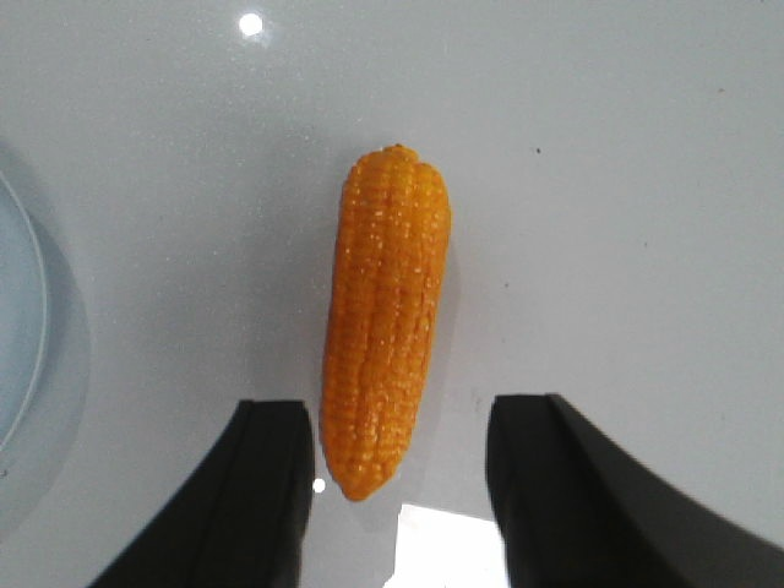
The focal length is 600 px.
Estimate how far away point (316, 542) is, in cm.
25.4
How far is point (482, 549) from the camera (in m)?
0.257
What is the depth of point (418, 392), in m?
0.233
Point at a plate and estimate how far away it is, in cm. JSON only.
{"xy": [22, 278], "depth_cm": 26.3}
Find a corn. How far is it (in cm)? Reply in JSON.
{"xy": [396, 214], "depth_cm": 23.1}
